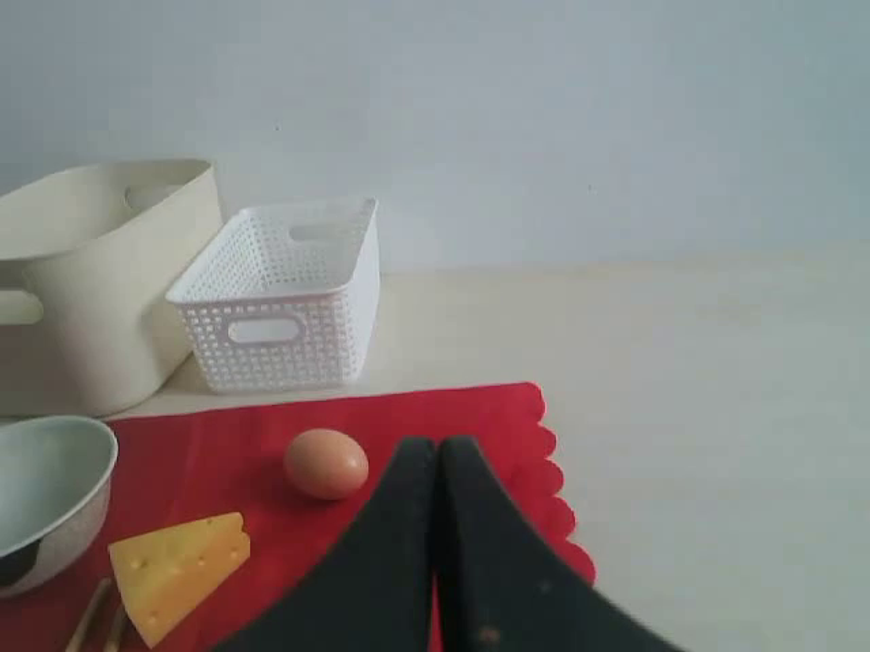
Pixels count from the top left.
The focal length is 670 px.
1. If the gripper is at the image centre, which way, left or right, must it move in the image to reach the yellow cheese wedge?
Left.
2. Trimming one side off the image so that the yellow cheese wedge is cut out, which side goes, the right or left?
Left.
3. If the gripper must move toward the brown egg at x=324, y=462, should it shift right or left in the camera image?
Left.
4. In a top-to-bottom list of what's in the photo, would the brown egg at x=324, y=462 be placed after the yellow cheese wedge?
No.
